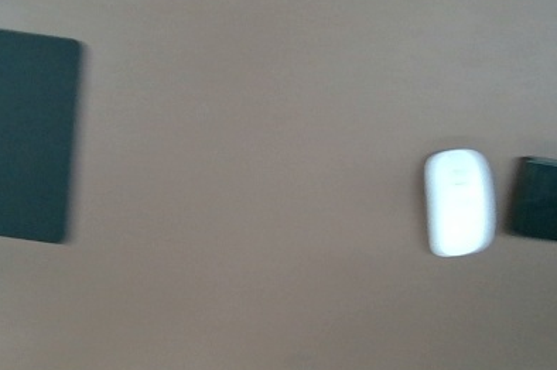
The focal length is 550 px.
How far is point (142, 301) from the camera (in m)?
0.593
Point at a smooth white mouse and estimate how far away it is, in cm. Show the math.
Position in the image: (458, 175)
Opposite edges: (457, 150), (463, 254)
Size in the image = sqrt((463 - 457)^2 + (254 - 150)^2) = 104 px
Real size ≈ 10.9 cm
Distance = focal length * real size / size in the image = 550 * 10.9 / 104 = 57.6 cm
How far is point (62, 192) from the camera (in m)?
0.566
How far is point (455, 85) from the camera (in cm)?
55.9
